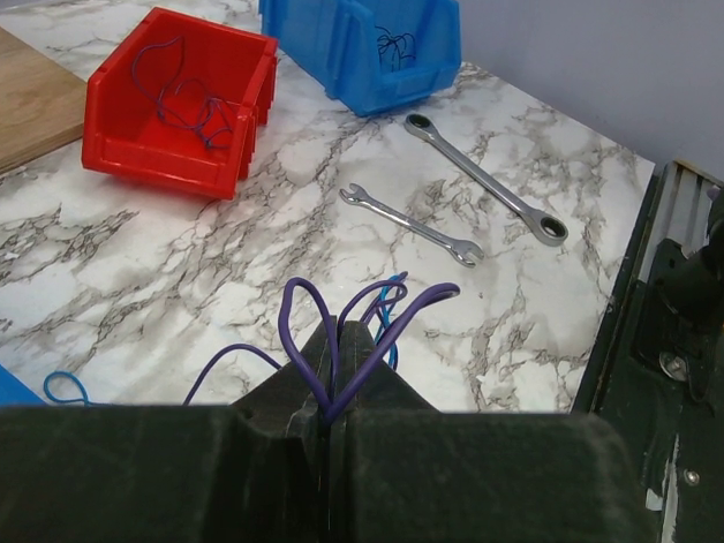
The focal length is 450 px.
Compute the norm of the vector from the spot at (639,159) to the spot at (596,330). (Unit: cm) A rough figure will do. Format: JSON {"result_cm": 36}
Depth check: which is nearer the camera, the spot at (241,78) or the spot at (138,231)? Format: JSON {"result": "spot at (138,231)"}
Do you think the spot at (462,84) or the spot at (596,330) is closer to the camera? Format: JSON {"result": "spot at (596,330)"}
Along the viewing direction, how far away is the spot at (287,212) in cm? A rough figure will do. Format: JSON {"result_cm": 41}
